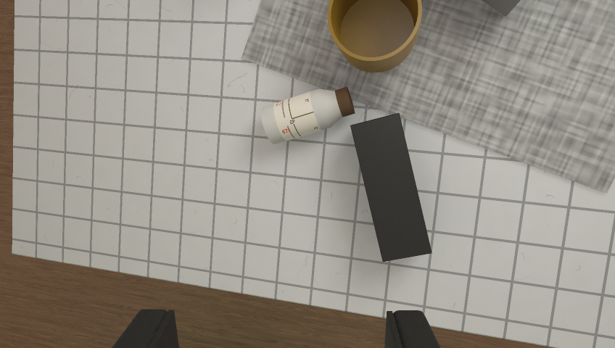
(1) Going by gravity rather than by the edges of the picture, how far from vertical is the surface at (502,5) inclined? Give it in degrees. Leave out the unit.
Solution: 0
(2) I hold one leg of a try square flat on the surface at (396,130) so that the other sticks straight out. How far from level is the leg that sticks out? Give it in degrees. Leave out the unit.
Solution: 90
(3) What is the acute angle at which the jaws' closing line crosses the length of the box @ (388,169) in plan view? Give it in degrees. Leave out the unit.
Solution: 76
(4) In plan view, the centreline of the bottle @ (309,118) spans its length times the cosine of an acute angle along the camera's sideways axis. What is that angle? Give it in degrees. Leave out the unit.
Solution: 16
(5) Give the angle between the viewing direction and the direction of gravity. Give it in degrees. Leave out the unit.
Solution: 13
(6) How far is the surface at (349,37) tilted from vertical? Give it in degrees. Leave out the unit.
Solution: 90
